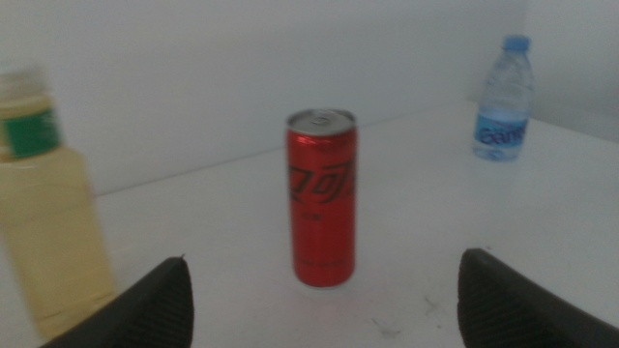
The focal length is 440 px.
Compared with the jaws, the yellow bottle is off to the left.
Counting only the direction the gripper points, the yellow bottle is ahead of the jaw tips by 16.7 cm.
The gap from the gripper tips to the can is around 20.3 cm.
